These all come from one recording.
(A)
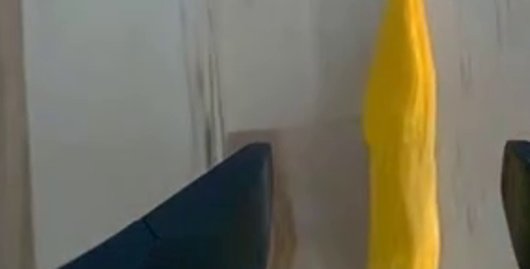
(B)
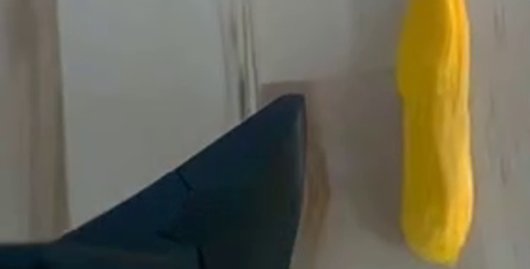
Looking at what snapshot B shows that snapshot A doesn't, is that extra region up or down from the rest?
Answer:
down
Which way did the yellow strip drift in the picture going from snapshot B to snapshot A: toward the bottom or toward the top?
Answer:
toward the bottom
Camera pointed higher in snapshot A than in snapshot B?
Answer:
yes
